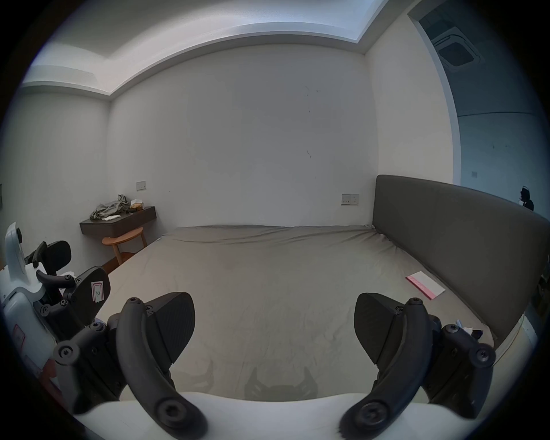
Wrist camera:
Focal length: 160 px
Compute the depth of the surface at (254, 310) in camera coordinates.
around 57.3 centimeters
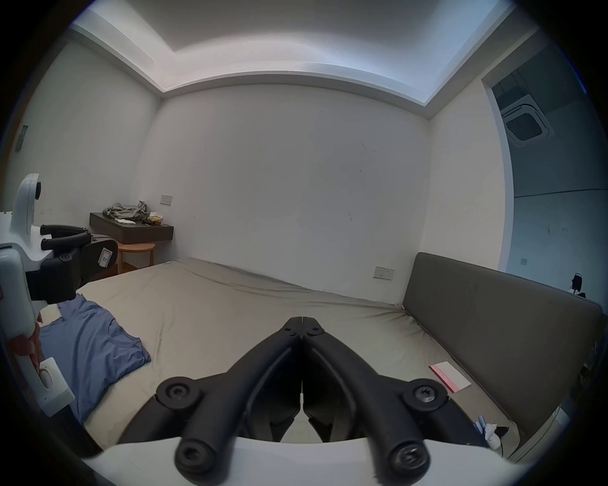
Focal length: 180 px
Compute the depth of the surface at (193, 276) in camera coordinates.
around 110.2 centimeters
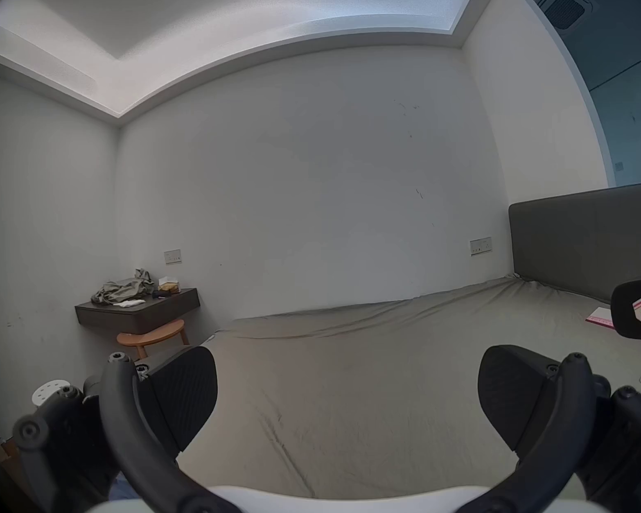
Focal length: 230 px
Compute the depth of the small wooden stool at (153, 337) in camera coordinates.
around 99.1 centimeters
